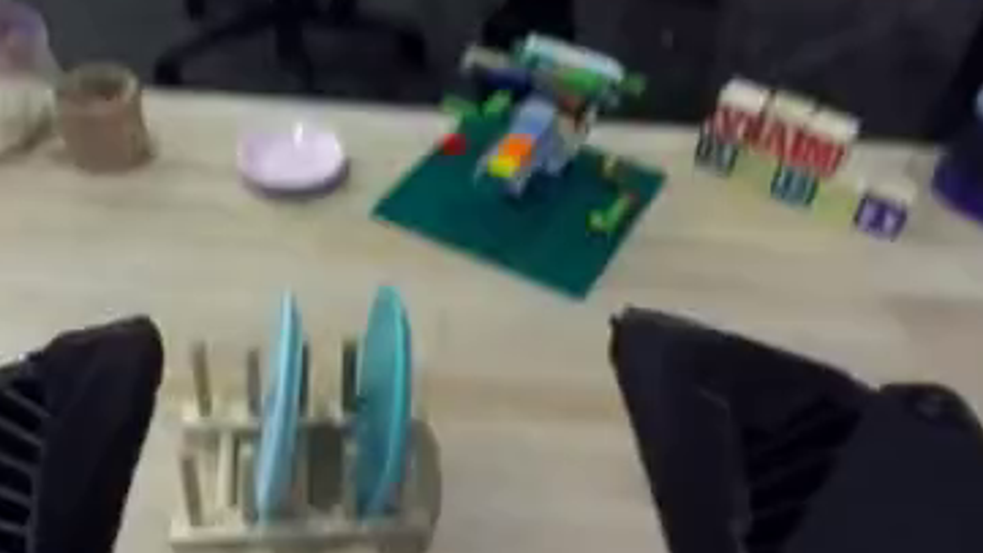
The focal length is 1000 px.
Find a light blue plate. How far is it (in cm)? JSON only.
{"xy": [382, 366], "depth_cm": 47.1}
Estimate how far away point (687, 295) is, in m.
0.640
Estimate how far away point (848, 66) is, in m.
2.512
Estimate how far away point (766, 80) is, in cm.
245.6
